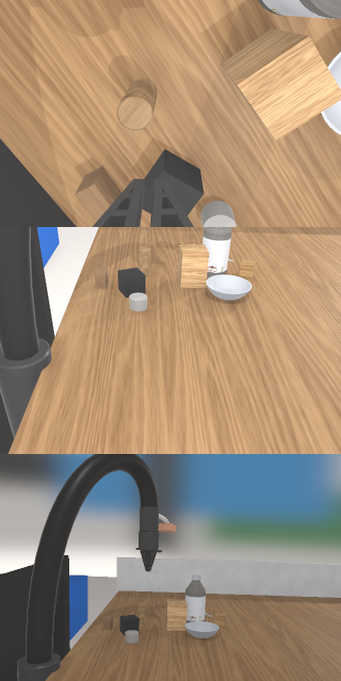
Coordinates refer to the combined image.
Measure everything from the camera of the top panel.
Operator: aligned with the cylinder at (138, 105) within 3 centimeters? (Y/N)
Robot: Y.
Operator: sideways offset the block at (177, 179) vs gripper
Robot: 1.6 centimeters right.
Operator: How far ahead of your fingertips is the block at (177, 179), counting only the way the gripper faces?
Robot: Roughly 12.3 centimeters.
Operator: How far ahead of the fingertips is the cylinder at (138, 105), measured along the gripper's pointing direction?
Robot: Roughly 10.4 centimeters.
